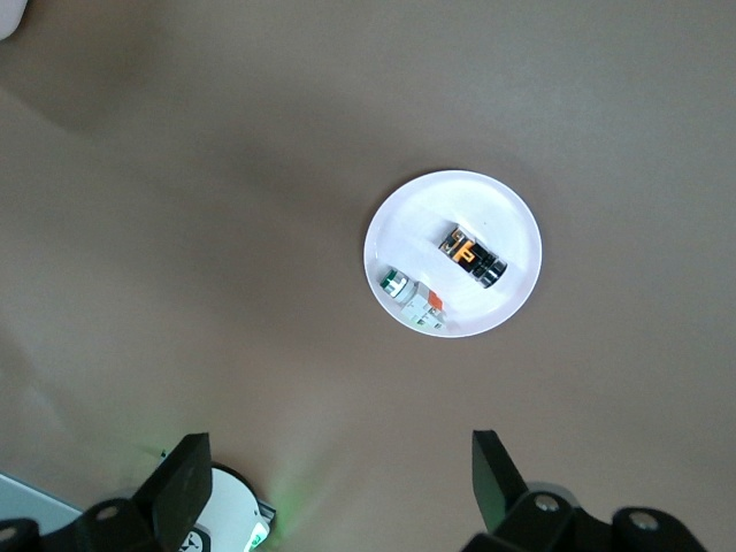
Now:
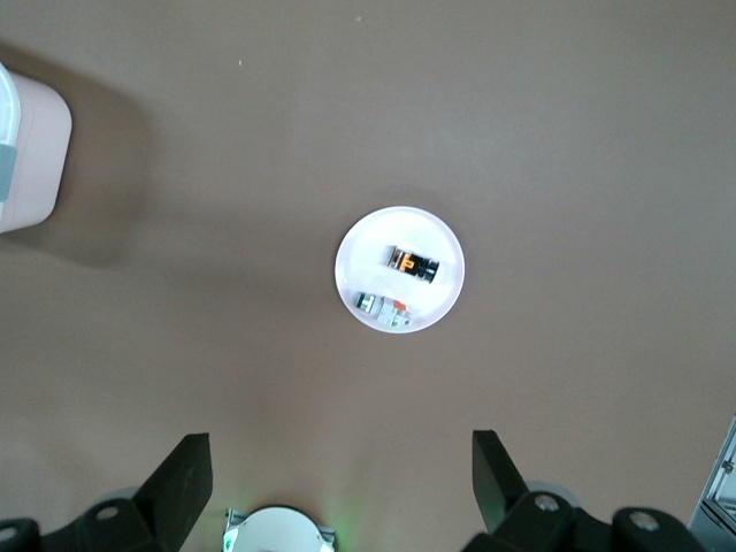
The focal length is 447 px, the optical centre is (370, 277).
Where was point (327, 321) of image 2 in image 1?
[337, 288]
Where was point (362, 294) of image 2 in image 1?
[392, 271]
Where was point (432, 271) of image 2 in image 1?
[495, 275]
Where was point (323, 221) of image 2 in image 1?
[373, 160]
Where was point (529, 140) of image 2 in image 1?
[697, 139]
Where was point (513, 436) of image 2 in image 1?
hidden
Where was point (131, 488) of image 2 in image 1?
[63, 394]
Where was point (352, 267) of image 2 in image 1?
[391, 232]
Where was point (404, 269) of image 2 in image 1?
[458, 260]
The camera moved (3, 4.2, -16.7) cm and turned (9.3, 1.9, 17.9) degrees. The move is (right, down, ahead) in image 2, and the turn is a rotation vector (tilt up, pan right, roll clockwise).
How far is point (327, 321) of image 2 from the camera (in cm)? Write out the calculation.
Match in image 1: (337, 288)
Lens distortion: small
Corrected for the turn = (337, 288) rotated by (-9.3, -1.9, -17.9) degrees = (338, 373)
Shift in y = 373 - 321 = 52 px
Pixels from centre = 373 - 277 = 96 px
Depth = (focal length * move down - pixels from centre * move ahead) / shift = (447 * 4.2 - 96 * (-16.7)) / 52 = (1877.4 - (-1603.2)) / 52 = 3480.6 / 52 = 66.9 cm
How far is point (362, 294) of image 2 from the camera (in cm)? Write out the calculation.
Match in image 1: (392, 271)
Lens distortion: small
Corrected for the turn = (392, 271) rotated by (-9.3, -1.9, -17.9) degrees = (386, 339)
Shift in y = 339 - 294 = 45 px
Pixels from centre = 339 - 277 = 62 px
Depth = (focal length * move down - pixels from centre * move ahead) / shift = (447 * 4.2 - 62 * (-16.7)) / 45 = (1877.4 - (-1035.4)) / 45 = 2912.8 / 45 = 64.7 cm
